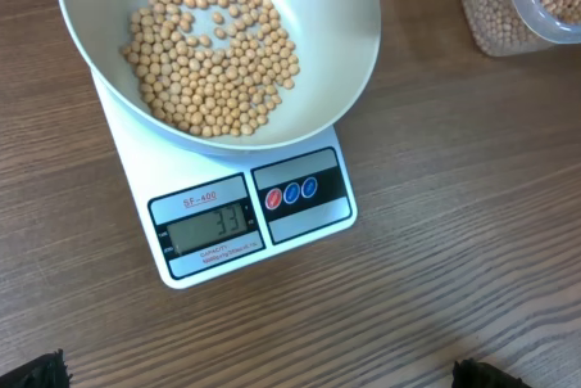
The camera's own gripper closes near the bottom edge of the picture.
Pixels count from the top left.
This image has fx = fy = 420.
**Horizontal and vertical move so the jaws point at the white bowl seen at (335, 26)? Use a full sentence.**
Lining up the fingers on the white bowl seen at (335, 26) means moving them 4.1 centimeters right and 7.4 centimeters up.

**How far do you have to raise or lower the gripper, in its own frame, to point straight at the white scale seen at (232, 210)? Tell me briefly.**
It's 4.0 centimeters down.

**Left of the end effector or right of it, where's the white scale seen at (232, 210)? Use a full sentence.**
Aligning the TCP with the white scale seen at (232, 210) requires a shift to the left.

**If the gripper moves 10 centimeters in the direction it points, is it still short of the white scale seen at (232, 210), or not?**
Yep

